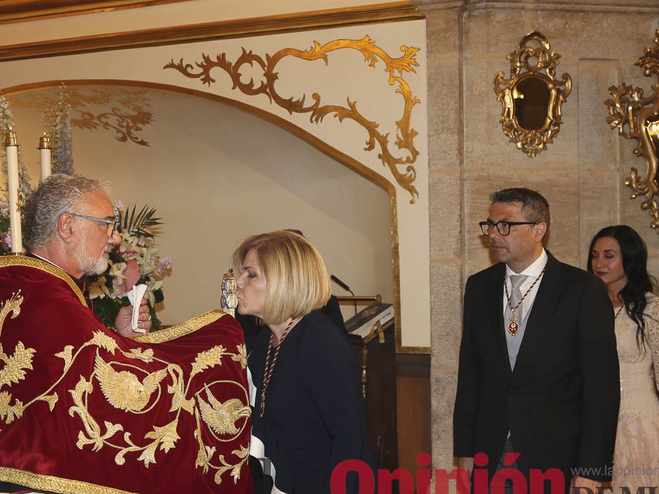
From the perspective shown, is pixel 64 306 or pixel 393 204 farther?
pixel 393 204

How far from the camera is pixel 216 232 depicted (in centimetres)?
672

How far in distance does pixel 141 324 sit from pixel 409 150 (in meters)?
2.64

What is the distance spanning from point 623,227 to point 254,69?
2.58 m

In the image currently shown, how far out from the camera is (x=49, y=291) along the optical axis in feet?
6.75

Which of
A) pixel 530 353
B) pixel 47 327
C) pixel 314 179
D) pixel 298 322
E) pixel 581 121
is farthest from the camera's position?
pixel 314 179

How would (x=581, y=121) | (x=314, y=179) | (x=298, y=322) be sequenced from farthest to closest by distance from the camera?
1. (x=314, y=179)
2. (x=581, y=121)
3. (x=298, y=322)

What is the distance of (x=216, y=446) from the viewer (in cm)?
215

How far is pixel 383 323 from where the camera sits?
537cm

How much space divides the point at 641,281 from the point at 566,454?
3.62ft

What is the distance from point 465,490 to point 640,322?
1219 millimetres

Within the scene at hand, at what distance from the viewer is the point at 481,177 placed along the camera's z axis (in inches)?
181

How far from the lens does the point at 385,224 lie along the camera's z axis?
232 inches

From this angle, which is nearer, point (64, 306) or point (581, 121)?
point (64, 306)

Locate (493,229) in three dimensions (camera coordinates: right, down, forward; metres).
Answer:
(0.71, -0.08, 3.25)

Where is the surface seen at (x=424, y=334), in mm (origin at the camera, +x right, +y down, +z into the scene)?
(595, 547, 4735)

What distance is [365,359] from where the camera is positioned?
4896mm

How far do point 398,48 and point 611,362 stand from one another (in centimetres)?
255

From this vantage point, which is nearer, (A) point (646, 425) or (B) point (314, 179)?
(A) point (646, 425)

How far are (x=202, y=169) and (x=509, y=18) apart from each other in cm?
308

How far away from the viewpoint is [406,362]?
4.76 m

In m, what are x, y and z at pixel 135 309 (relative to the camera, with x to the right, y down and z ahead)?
(-0.60, 0.19, 2.32)

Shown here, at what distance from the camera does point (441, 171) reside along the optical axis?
4.65 m
